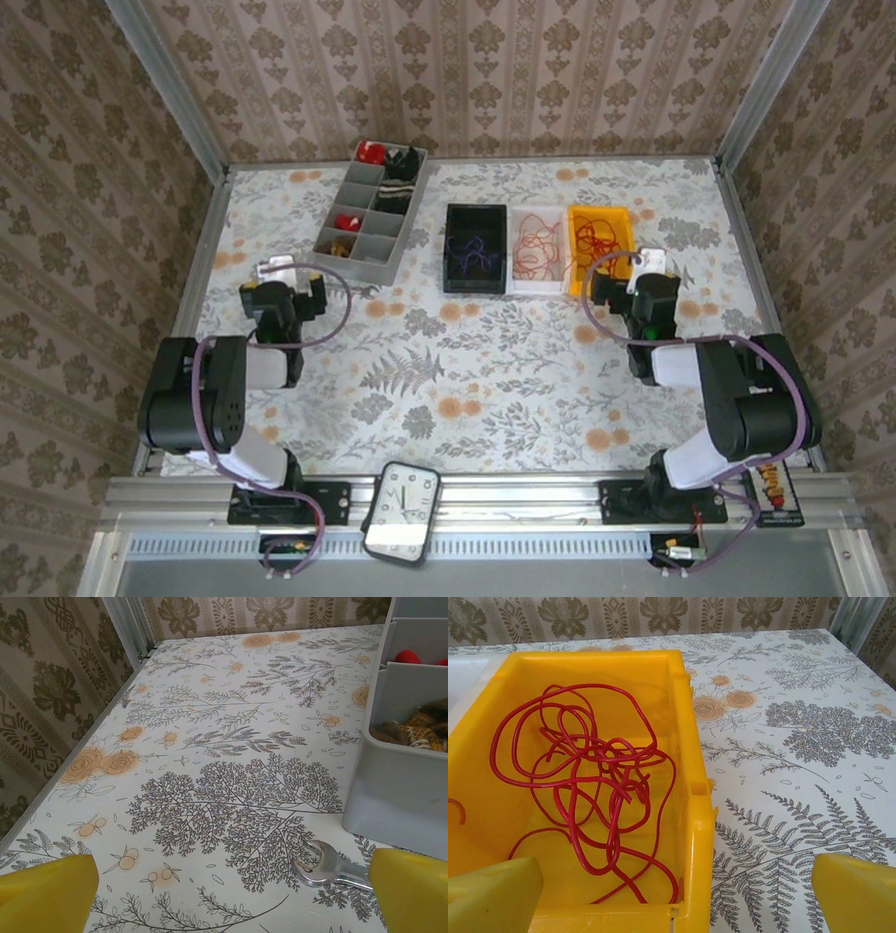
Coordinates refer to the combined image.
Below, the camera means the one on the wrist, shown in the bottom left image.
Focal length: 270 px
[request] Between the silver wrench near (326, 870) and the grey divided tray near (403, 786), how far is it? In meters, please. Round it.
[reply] Approx. 0.06 m
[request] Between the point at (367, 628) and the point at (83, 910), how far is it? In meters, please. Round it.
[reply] Approx. 0.40 m
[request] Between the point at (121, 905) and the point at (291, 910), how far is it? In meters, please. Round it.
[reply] Approx. 0.10 m
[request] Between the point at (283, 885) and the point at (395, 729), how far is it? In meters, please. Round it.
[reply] Approx. 0.11 m
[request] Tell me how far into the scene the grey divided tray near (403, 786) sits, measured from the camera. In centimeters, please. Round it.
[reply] Approx. 12 cm
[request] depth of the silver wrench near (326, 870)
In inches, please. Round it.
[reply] Approx. 6 in
